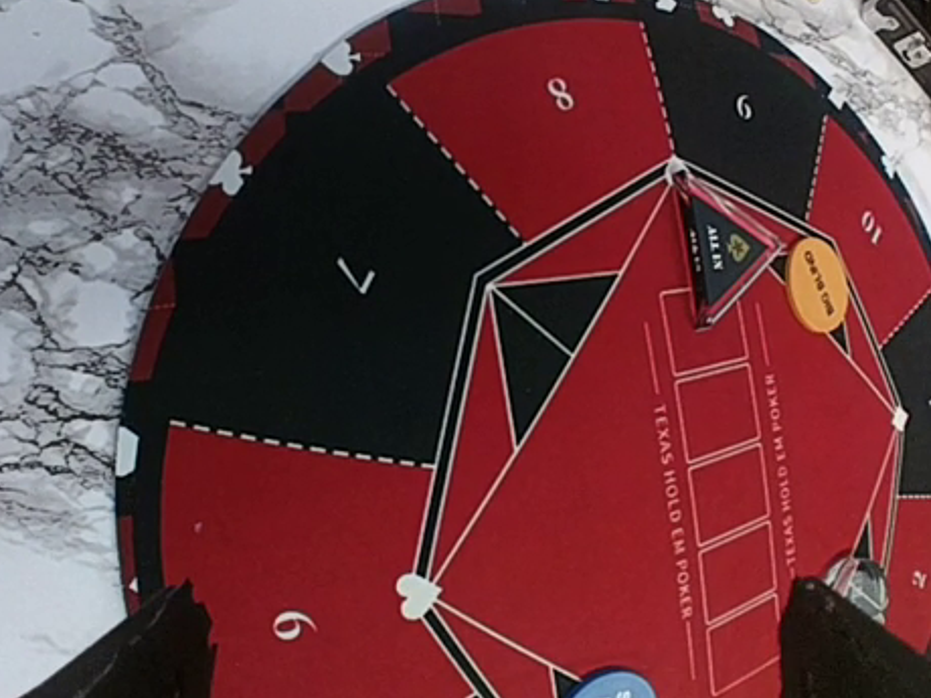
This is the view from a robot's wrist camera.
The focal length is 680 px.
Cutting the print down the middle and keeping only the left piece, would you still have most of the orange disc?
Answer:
no
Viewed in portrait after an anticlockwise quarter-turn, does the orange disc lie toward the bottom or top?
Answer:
top
